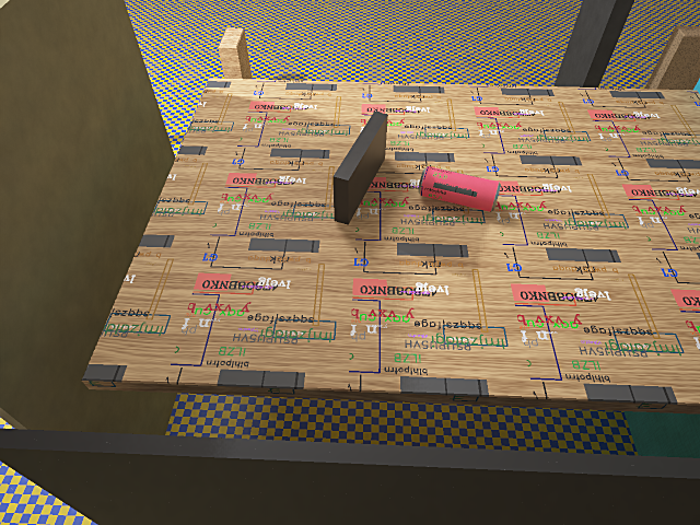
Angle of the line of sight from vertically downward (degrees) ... 40 deg
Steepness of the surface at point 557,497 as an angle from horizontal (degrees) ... 90 deg
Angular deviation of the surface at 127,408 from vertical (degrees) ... 0 deg
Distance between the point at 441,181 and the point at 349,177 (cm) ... 17 cm
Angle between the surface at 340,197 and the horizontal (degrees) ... 90 deg
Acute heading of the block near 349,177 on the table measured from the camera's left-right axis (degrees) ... 69 deg
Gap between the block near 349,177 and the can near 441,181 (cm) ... 9 cm
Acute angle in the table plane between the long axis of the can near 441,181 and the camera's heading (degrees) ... 71 deg
